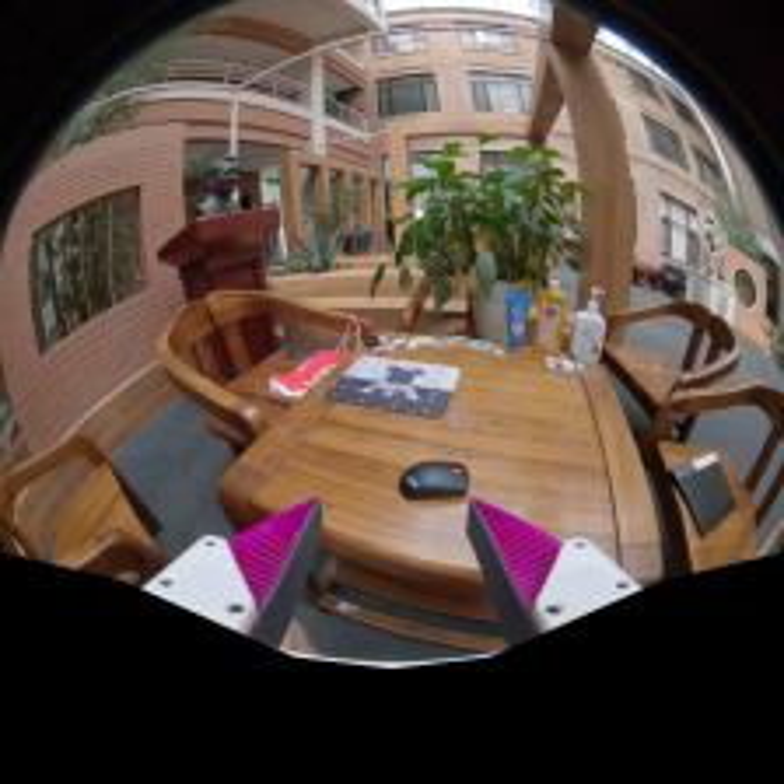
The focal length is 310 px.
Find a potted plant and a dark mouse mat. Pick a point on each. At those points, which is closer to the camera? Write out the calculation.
Potted plant: pixel (484, 229), depth ≈ 99.6 cm
Dark mouse mat: pixel (393, 393), depth ≈ 62.2 cm
Compare the depths: 62.2 < 99.6
Answer: dark mouse mat
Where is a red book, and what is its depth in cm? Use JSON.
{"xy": [306, 372], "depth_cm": 104.9}
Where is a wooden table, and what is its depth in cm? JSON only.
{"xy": [526, 439], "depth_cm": 48.0}
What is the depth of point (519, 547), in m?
0.101
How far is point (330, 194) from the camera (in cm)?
516.4
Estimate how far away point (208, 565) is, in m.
0.078
